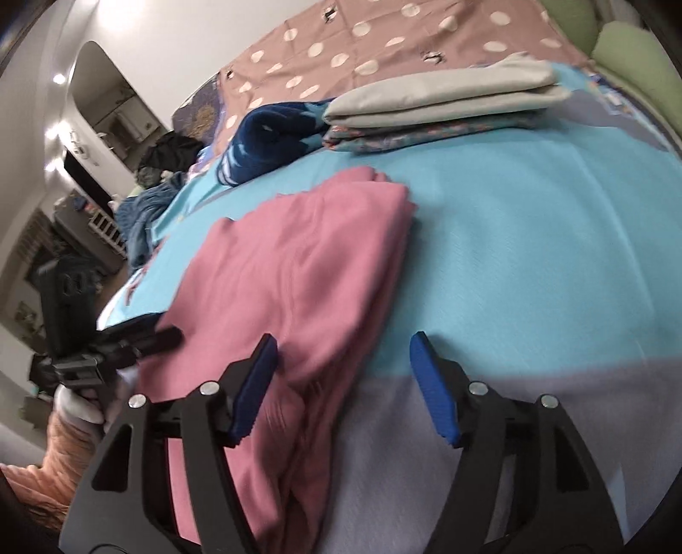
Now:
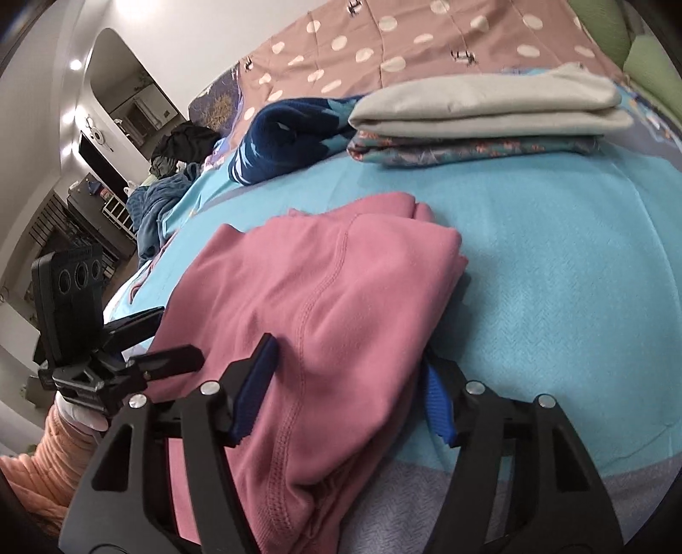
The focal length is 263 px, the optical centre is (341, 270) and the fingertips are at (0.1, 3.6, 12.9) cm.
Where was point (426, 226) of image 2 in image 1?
[382, 184]
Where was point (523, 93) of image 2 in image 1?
[468, 82]
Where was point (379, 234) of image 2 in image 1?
[346, 196]
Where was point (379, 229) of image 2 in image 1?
[347, 191]
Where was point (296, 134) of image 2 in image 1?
[279, 134]
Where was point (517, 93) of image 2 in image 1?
[463, 83]
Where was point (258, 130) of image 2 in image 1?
[245, 132]
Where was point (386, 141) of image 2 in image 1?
[355, 132]
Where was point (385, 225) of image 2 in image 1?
[352, 187]
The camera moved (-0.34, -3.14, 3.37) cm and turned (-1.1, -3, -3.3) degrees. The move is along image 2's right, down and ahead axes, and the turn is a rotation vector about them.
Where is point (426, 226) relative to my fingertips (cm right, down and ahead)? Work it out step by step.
Same point in image 1: (382, 184)
Lens distortion: small
With the camera's turn undone = (382, 184) rotated by (1.1, 3, 3.3) degrees = (402, 180)
Disparity in y = 180 - 226 = -46 px
Pixels from centre = 180 - 270 = -90 px
Depth = (focal length * move down - pixels from centre * move ahead) / disparity = (263 * (-3.14) - (-90) * 3.37) / (-46) = (-825.82 - (-303.3)) / (-46) = -522.52 / (-46) = 11.4 cm
Right of the camera ≈ 3.9 cm
Down from the camera ≈ -2.0 cm
Offset = (right, down, depth) - fingertips = (3.9, -2.0, 11.4) - (0.1, 3.6, 12.9) = (3.8, -5.6, -1.5) cm
Is that point where the fingertips would close? no
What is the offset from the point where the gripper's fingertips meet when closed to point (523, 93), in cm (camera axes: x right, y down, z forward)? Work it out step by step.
Same point in image 1: (468, 82)
Lens distortion: too large to triangulate
Depth ≈ 11.8 cm
Right of the camera ≈ 12.8 cm
Down from the camera ≈ -12.4 cm
Offset = (right, down, depth) - fingertips = (12.8, -12.4, 11.8) - (0.1, 3.6, 12.9) = (12.7, -16.0, -1.1) cm
Is that point where the fingertips would close? no
